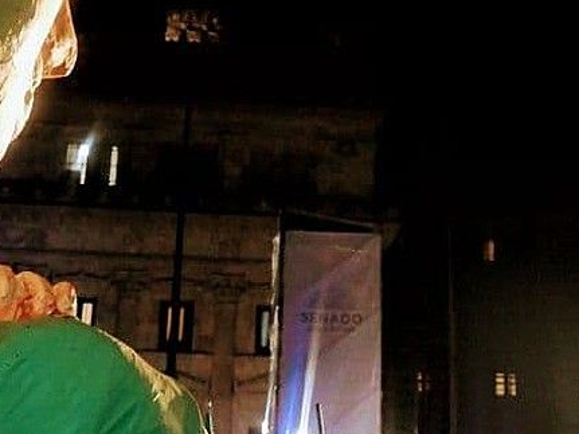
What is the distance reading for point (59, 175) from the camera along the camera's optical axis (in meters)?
32.6

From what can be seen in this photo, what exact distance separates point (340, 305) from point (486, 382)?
50.2 ft

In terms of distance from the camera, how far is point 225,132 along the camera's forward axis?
108 ft

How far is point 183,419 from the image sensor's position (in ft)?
4.46

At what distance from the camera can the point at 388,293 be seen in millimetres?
33591

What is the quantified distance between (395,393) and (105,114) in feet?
40.2

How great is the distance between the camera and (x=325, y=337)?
17924 millimetres

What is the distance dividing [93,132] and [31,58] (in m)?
31.8

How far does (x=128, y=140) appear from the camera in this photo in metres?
33.3

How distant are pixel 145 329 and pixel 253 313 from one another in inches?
122

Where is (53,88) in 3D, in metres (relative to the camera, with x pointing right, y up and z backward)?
(-6.92, 3.81, -31.87)

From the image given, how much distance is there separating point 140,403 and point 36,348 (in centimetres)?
14

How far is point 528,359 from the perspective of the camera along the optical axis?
3239cm

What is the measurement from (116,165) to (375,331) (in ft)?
54.8

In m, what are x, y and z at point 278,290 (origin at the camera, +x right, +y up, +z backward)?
(-0.16, -1.24, -17.98)

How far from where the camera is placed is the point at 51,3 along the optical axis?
1.94m

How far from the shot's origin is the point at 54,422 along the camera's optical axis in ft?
4.05

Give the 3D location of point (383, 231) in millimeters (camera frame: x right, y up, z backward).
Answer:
(2804, -437, -31314)
